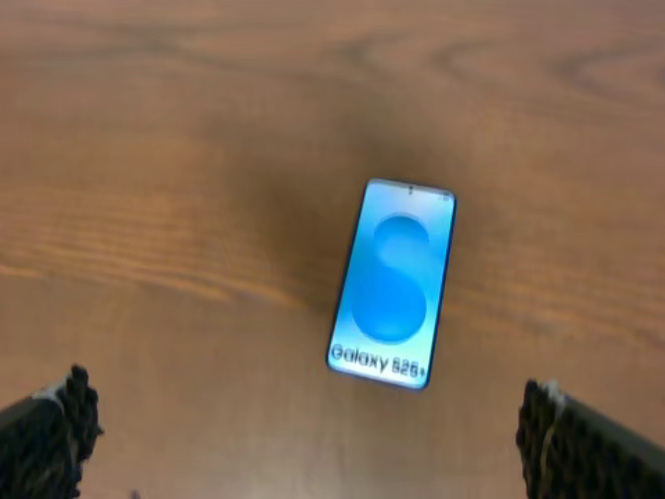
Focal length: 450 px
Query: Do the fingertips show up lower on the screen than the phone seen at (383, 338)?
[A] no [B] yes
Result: B
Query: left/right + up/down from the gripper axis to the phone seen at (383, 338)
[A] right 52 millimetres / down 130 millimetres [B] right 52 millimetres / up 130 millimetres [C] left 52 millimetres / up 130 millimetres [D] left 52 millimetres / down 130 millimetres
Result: A
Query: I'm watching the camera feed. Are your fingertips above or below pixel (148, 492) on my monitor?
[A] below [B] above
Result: B
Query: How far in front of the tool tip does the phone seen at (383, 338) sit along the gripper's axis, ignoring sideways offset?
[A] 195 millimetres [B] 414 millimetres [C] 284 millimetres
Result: A
